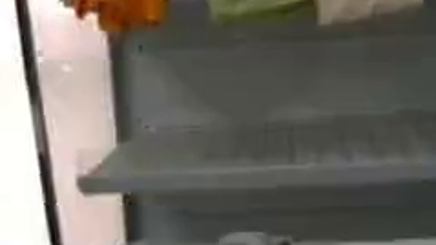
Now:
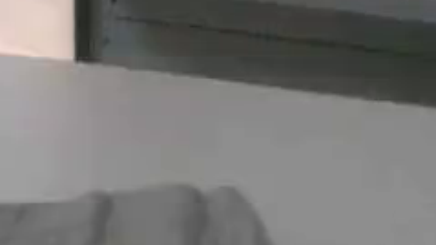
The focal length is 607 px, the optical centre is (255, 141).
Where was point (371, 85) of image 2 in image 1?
[376, 237]
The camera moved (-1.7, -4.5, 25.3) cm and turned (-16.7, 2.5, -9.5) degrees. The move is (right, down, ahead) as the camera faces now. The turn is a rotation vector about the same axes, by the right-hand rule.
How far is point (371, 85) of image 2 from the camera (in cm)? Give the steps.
In image 1: (376, 237)
Lens distortion: small
Corrected for the turn = (376, 237) rotated by (16.7, -2.5, 9.5) degrees = (345, 76)
Shift in x = 345 − 371 = -26 px
Pixels from centre = 345 − 255 = 90 px
Depth = (focal length × move right − pixels from centre × move ahead) / shift = (607 × (-1.7) − 90 × 25.3) / (-26) = (-1031.9 − 2277) / (-26) = -3308.9 / (-26) = 127.3 cm
